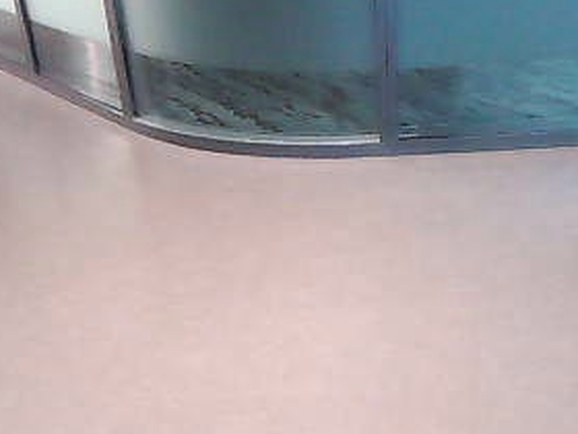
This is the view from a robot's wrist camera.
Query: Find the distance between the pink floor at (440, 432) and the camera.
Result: 1.5 m
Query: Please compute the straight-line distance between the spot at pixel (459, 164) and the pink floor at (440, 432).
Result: 1.2 m
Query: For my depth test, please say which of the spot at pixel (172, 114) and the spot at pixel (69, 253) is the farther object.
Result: The spot at pixel (172, 114)
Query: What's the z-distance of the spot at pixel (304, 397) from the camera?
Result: 1.6 m
